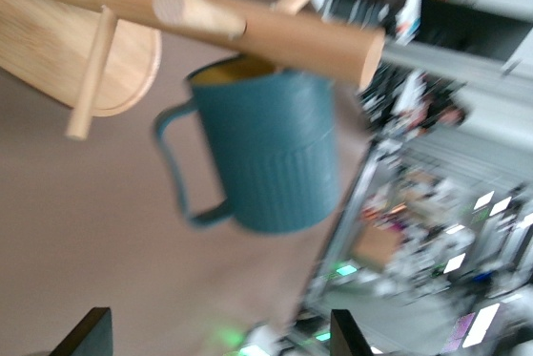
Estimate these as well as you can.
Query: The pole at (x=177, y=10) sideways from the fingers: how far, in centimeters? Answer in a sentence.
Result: I'd say 1.7 cm left.
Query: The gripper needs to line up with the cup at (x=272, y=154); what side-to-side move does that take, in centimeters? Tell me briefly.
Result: 2.4 cm right to line up with the cup at (x=272, y=154).
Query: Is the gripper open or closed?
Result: The gripper is open.
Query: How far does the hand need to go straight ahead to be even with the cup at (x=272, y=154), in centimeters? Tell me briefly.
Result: Still 3.9 cm.
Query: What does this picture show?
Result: A blue-green mug with a handle is next to a wooden stand with pegs and a round-edged base on a plain brownish surface, with a blurry, cluttered indoor space in the background.
